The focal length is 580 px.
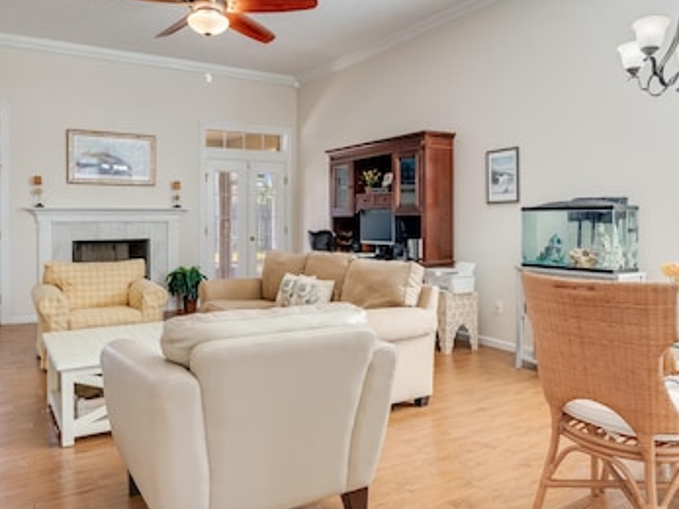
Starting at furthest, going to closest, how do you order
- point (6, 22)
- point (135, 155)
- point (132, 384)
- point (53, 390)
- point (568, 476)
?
1. point (135, 155)
2. point (6, 22)
3. point (53, 390)
4. point (568, 476)
5. point (132, 384)

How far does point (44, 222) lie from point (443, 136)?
15.1 feet

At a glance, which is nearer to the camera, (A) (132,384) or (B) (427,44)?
(A) (132,384)

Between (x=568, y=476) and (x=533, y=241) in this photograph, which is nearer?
(x=568, y=476)

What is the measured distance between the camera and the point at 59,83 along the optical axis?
6637 mm

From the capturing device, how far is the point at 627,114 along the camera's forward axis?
424 cm

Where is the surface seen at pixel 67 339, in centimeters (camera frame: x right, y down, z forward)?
(-175, 54, 368)

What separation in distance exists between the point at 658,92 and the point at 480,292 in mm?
2350

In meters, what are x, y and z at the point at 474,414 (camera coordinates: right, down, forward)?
(0.83, 0.98, 3.66)

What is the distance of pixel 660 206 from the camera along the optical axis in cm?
410

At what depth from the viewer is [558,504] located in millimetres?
2537

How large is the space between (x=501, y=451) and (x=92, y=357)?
229 centimetres

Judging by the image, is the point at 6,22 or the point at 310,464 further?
the point at 6,22

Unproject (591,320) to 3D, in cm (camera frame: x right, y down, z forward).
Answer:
(85, 22, 198)

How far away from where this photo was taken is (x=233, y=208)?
793 cm

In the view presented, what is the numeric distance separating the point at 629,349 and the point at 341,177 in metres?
5.36

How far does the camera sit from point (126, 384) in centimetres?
202

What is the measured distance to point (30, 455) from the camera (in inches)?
117

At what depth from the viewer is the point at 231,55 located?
7102 millimetres

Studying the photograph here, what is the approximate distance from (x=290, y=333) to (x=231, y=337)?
0.68 ft

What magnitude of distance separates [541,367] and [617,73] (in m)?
3.00

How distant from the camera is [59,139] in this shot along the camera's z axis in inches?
262

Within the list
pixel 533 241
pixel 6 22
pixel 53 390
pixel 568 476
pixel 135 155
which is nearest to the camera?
pixel 568 476
